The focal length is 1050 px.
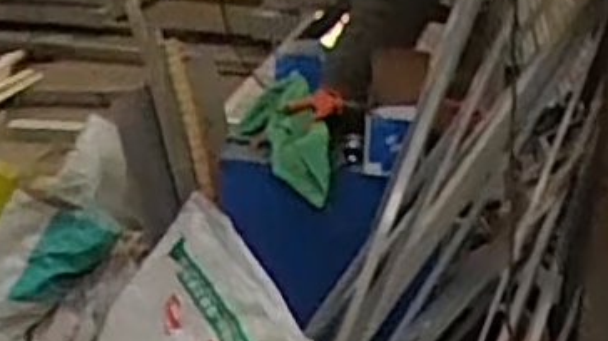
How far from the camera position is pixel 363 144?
7.492 feet

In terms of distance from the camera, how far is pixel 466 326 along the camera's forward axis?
86.59 inches

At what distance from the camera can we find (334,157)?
7.803ft

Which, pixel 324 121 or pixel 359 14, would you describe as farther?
pixel 324 121

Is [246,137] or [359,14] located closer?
[359,14]

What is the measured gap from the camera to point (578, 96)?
195.7 centimetres

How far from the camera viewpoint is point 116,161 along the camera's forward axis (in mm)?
2934

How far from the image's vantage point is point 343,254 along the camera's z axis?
2.19m

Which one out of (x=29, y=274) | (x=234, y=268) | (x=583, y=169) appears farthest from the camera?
(x=29, y=274)

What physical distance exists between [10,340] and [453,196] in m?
1.22

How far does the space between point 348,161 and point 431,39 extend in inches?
15.86

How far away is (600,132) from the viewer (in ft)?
6.51

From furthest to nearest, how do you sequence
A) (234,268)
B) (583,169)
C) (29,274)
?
1. (29,274)
2. (234,268)
3. (583,169)

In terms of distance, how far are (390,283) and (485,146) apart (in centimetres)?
32.0

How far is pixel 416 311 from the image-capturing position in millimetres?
2061

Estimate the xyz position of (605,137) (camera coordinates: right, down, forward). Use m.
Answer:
(0.580, -0.063, 1.992)

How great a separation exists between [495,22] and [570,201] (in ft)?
1.25

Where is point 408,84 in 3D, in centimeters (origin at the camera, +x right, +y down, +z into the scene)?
(24.0, -19.8, 239.8)

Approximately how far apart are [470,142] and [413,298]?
0.32 meters

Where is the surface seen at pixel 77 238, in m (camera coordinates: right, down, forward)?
(-0.578, 0.173, 2.711)

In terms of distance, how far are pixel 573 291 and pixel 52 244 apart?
131.5cm

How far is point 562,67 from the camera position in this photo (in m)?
1.97

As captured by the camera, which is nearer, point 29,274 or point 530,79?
point 530,79
